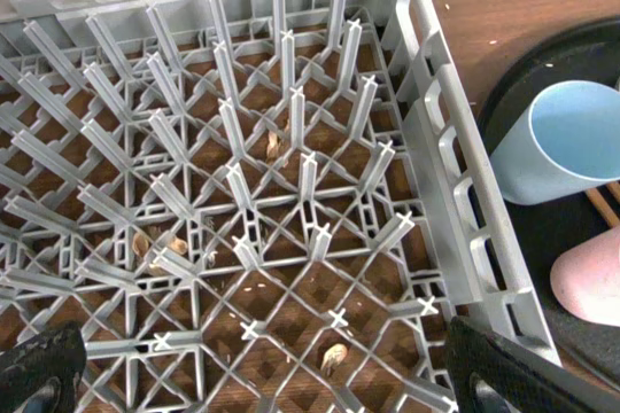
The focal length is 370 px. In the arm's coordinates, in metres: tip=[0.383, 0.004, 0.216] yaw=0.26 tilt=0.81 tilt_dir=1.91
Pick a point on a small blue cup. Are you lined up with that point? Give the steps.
Small blue cup: at (563, 153)
Going straight down, the gripper lands at: (289, 342)
Gap right in the image: about 0.225 m
Gap up in the image: about 0.145 m
Image right, in the arm's axes = (cos(yaw), sin(yaw)) = (cos(0.26), sin(0.26)) = (0.966, 0.257)
Image up, in the arm's axes = (-sin(yaw), cos(yaw)) = (-0.257, 0.966)
Move = gap right * image right + gap up * image up = 0.225 * (0.966, 0.257) + 0.145 * (-0.257, 0.966) = (0.180, 0.198) m
New position = tip + move = (0.383, 0.004) + (0.180, 0.198) = (0.563, 0.202) m
Length of the move = sqrt(0.180^2 + 0.198^2) = 0.268 m
Lined up (within 0.02 m)? 0.268 >= 0.02, so no
